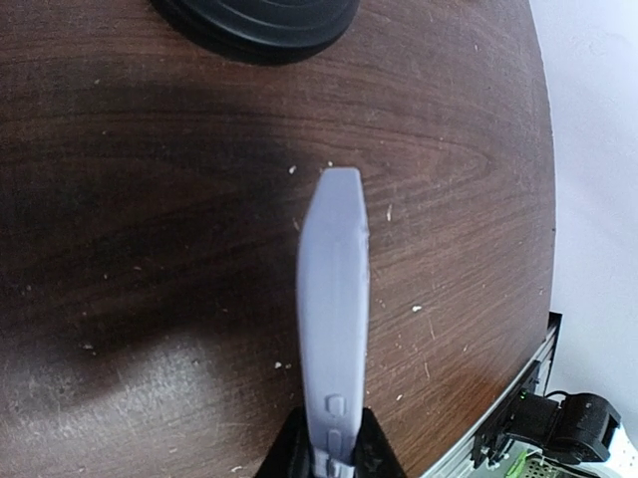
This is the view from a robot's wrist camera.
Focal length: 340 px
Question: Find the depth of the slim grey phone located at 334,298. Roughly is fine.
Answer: Around 6 cm

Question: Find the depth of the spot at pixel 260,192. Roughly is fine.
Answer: Around 14 cm

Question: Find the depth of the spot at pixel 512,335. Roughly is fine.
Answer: Around 35 cm

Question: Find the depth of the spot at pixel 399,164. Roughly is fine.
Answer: Around 19 cm

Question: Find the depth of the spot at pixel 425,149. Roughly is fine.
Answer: Around 20 cm

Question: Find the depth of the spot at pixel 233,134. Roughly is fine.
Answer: Around 13 cm

